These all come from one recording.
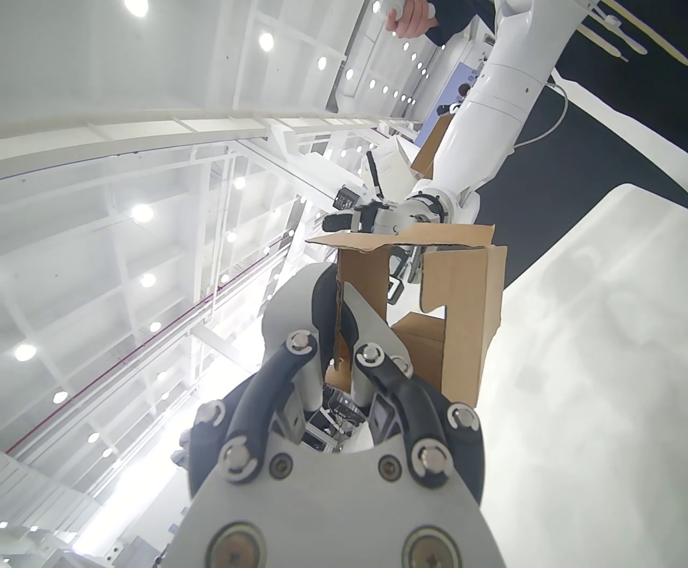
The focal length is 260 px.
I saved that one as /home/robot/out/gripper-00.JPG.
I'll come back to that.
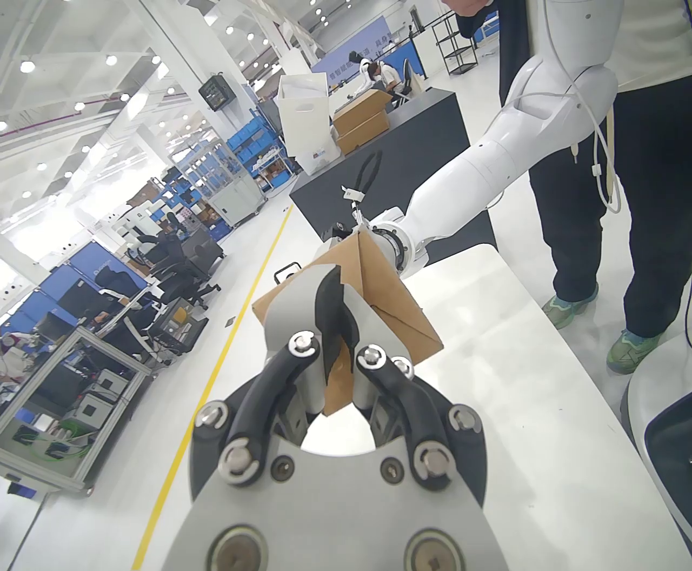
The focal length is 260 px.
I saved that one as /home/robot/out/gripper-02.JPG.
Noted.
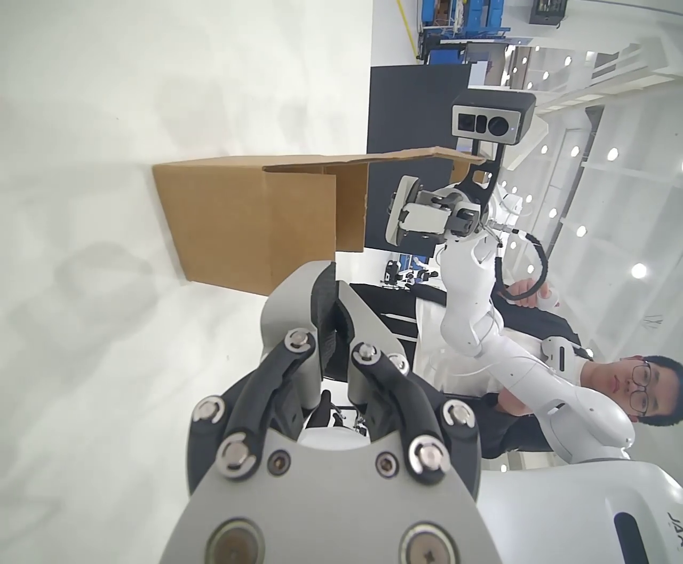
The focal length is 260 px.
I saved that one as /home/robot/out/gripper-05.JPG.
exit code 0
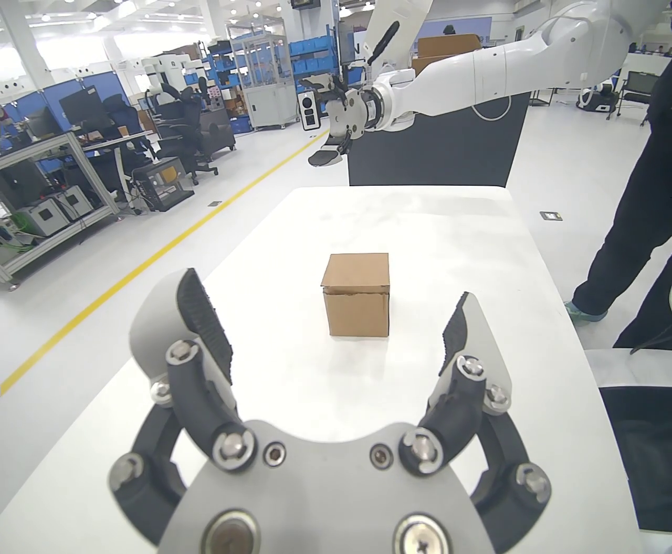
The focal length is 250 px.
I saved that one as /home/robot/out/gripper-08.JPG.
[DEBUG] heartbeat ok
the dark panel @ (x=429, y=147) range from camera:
1.09 m
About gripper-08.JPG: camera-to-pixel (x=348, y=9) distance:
5.86 m
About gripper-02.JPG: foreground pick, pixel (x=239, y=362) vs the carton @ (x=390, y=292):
The carton @ (x=390, y=292)
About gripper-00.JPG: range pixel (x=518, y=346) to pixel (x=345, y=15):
9.15 m
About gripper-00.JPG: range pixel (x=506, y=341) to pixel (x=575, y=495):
0.26 m
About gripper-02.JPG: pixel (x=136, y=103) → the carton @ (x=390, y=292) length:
8.98 m
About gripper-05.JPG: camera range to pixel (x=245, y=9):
0.19 m
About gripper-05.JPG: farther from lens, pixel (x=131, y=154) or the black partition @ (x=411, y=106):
The black partition @ (x=411, y=106)
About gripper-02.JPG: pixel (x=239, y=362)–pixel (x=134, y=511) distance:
1.14 m
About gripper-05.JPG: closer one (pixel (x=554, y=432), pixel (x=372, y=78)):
Pixel (x=554, y=432)
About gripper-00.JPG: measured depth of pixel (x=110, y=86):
4.14 m
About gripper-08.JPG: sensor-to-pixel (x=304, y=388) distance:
0.30 m
